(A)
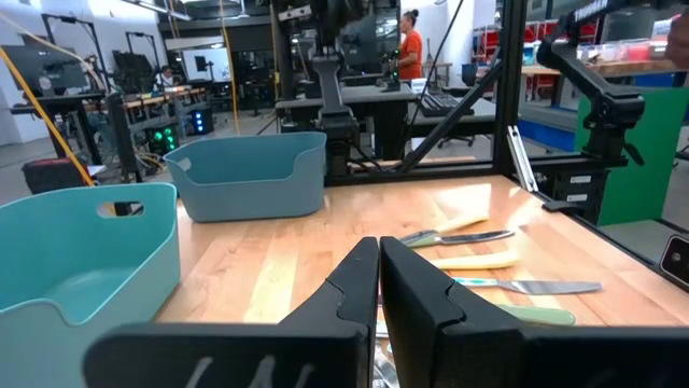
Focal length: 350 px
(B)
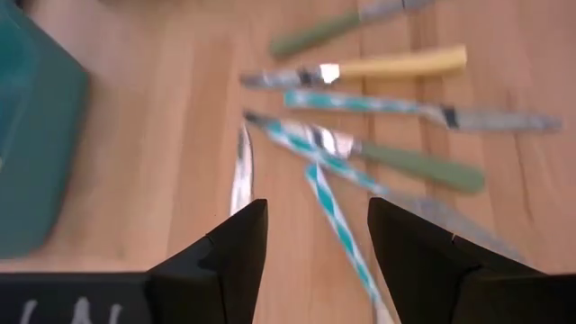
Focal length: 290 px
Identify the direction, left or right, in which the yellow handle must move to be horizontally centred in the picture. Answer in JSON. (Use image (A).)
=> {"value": "left"}
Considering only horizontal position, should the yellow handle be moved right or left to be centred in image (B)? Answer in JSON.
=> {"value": "left"}
